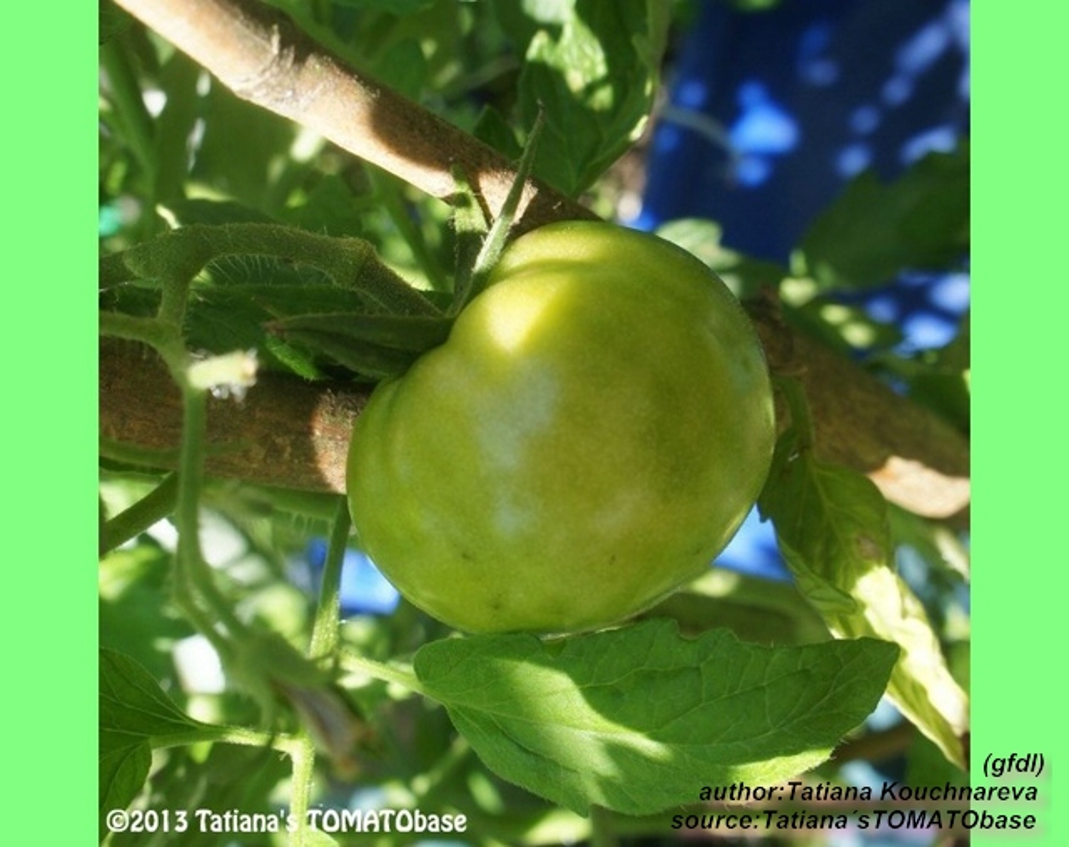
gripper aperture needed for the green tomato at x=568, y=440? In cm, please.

7.1

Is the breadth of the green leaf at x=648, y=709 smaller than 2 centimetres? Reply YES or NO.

NO

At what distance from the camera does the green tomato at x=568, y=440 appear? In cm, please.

28.6

